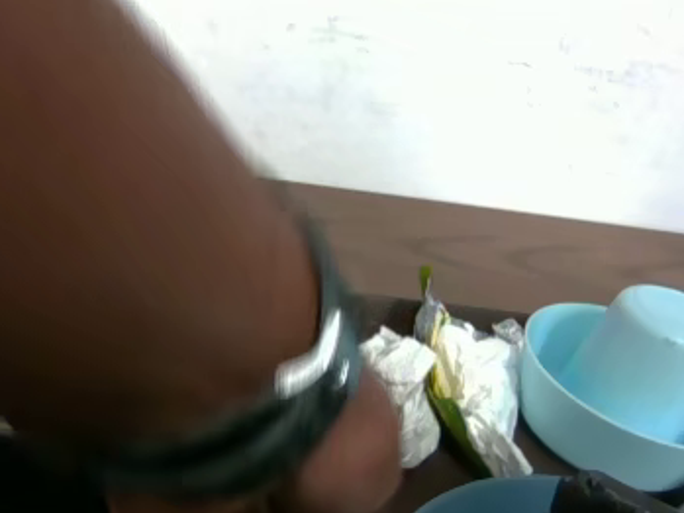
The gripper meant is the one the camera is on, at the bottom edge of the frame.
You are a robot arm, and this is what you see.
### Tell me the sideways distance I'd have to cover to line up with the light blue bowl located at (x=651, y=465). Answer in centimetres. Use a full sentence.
The side offset from the fingertips to the light blue bowl located at (x=651, y=465) works out to 19.5 cm to the right.

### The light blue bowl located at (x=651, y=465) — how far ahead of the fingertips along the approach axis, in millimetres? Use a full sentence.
Looking down the gripper's axis, the fingertips are behind the light blue bowl located at (x=651, y=465) by 165 mm.

